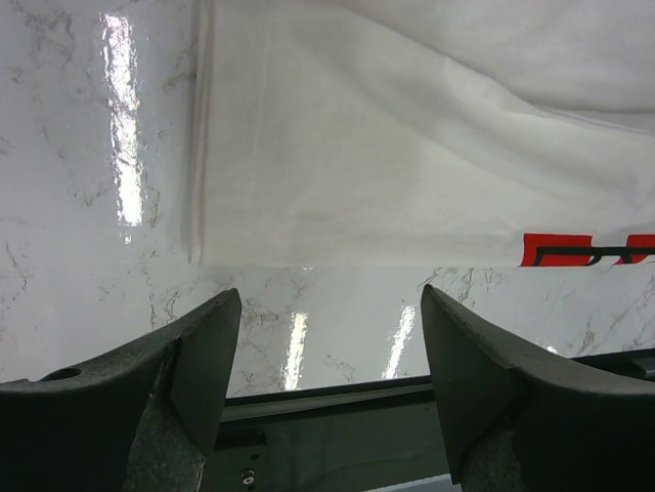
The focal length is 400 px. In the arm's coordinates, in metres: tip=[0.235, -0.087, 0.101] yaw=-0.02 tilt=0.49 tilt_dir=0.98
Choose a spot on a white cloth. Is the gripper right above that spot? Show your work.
White cloth: pixel (362, 140)
Going straight down, the gripper lands at: (284, 208)
Offset right in the picture ≈ 0.046 m
Offset up in the picture ≈ 0.036 m
Picture right, in the arm's axes = (cos(yaw), sin(yaw)) = (cos(-0.02), sin(-0.02)) = (1.000, -0.020)
Picture up, in the arm's axes = (-sin(yaw), cos(yaw)) = (0.020, 1.000)
Move = offset right * picture right + offset up * picture up = 0.046 * (1.000, -0.020) + 0.036 * (0.020, 1.000) = (0.047, 0.035) m
Goal = tip + move = (0.235, -0.087) + (0.047, 0.035) = (0.282, -0.052) m
Distance to move = sqrt(0.047^2 + 0.035^2) = 0.059 m
Lined up (within 0.02 m)? 0.059 >= 0.02, so no
